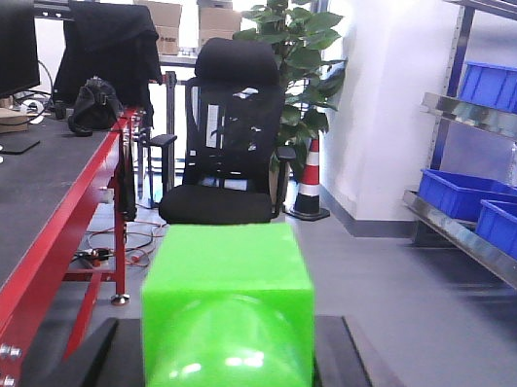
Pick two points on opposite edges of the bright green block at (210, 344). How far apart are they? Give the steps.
True size: about 3.2 cm
Endpoints: (142, 344), (313, 344)
Apparent size = 313 - 142 = 171 px
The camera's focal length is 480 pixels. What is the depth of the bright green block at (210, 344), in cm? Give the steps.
Distance from the camera = focal length * true size / apparent size = 480 * 3.2 / 171 = 9.0 cm
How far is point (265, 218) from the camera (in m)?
1.980
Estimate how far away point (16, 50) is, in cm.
139.5
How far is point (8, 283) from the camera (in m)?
0.712
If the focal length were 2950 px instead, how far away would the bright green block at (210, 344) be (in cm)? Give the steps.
Distance from the camera = focal length * true size / apparent size = 2950 * 3.2 / 171 = 55.2 cm
